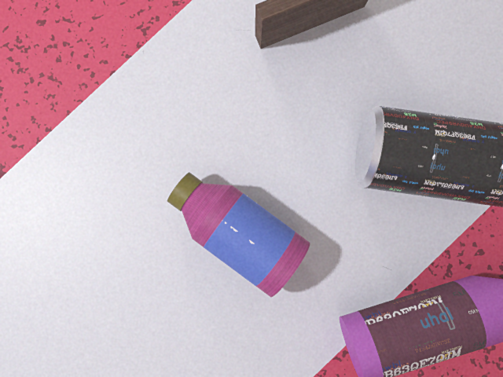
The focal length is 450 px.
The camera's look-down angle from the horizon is 88°.
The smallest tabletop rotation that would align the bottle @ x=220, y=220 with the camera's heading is 54°.
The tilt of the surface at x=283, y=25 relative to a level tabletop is 90°.
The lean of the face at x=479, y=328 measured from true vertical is 84°.
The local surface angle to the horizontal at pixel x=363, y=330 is 45°.
